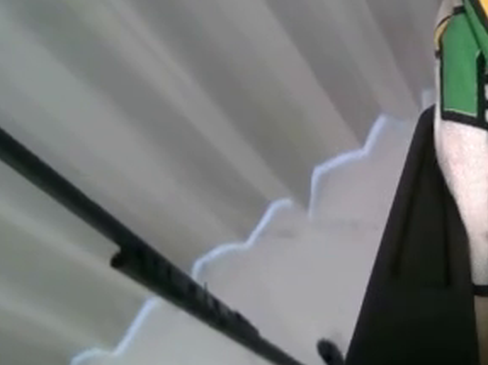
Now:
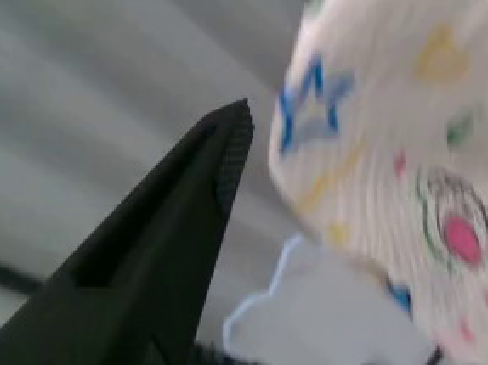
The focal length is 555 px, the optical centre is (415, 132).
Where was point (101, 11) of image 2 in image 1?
out of view
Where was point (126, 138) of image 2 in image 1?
[155, 67]
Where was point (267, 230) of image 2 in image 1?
[261, 187]
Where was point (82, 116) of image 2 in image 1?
[120, 36]
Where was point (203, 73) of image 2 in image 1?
[242, 24]
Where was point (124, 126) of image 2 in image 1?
[157, 55]
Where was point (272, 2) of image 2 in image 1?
out of view
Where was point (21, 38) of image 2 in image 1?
out of view
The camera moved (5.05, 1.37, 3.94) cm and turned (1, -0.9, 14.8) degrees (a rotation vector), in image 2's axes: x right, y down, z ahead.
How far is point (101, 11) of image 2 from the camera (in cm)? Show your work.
Same point in image 1: out of view, so can't triangulate
Estimated depth ~ 104.0 cm
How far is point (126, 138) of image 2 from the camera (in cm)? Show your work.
Same point in image 1: (155, 67)
Lens distortion: small
Without the rotation = (155, 67) rotated by (-1, 0.9, -14.8) degrees = (159, 144)
Disparity in x = 159 - 126 = 33 px
Pixels from centre = 159 - 415 = -256 px
Depth = (focal length * move right - pixels from centre * move ahead) / disparity = (555 * 5.05 - (-256) * 3.94) / 33 = (2802.75 - (-1008.64)) / 33 = 3811.39 / 33 = 115.5 cm
